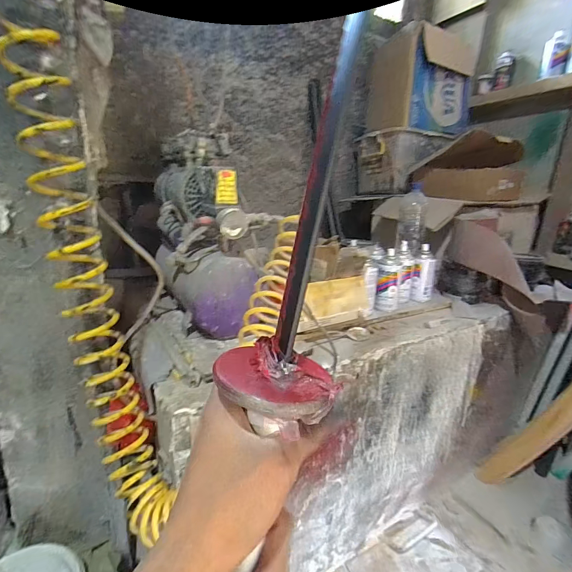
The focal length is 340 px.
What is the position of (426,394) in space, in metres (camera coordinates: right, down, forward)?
(0.344, 0.264, 0.830)

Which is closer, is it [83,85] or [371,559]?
[83,85]

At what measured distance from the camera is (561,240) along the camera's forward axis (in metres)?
1.195

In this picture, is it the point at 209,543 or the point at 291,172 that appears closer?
the point at 209,543

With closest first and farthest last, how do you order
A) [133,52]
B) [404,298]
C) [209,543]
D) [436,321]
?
[209,543] < [436,321] < [404,298] < [133,52]

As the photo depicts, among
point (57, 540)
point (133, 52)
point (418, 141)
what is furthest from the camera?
point (418, 141)

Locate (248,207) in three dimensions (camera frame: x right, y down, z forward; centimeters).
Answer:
(-14.9, -31.3, 135.4)

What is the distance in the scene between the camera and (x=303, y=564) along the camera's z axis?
76.5 cm

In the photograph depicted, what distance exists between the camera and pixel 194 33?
1.095 m

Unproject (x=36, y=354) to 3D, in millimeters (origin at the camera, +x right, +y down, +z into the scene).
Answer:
(-397, 109, 540)

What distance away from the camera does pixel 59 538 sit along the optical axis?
23.05 inches

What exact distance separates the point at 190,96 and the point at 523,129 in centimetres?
118.1

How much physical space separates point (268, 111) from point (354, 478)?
1235mm

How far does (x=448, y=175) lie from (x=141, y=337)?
1.116 metres

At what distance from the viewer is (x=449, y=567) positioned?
33.08 inches

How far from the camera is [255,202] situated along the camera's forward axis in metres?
1.359

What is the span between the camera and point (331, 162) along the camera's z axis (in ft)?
4.875

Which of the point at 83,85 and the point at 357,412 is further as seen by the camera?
the point at 357,412

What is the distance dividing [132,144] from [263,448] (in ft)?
3.823

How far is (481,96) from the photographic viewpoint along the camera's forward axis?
133.5 centimetres

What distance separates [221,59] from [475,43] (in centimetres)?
105.5

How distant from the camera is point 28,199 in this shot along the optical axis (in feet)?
1.576

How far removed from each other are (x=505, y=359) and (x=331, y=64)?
4.099 ft
